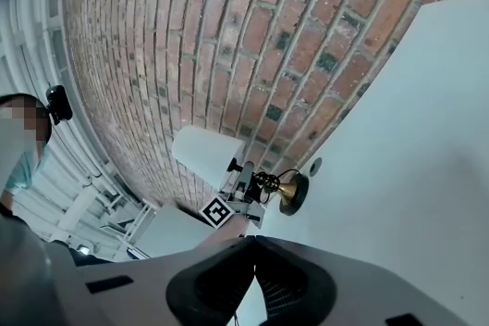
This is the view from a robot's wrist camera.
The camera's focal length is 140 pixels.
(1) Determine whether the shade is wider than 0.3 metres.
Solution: no
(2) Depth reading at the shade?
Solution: 0.335 metres
